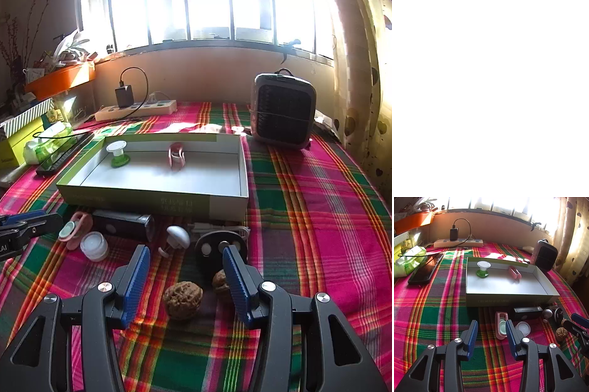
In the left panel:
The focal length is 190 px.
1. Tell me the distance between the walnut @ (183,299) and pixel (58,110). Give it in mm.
691 millimeters
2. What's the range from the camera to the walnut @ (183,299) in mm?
117 millimeters
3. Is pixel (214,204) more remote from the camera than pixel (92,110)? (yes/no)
no
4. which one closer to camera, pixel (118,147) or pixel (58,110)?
pixel (118,147)
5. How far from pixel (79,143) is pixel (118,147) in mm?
180 millimeters
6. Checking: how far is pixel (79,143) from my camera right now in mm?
369 millimeters
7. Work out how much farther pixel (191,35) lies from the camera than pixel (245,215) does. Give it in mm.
258 millimeters
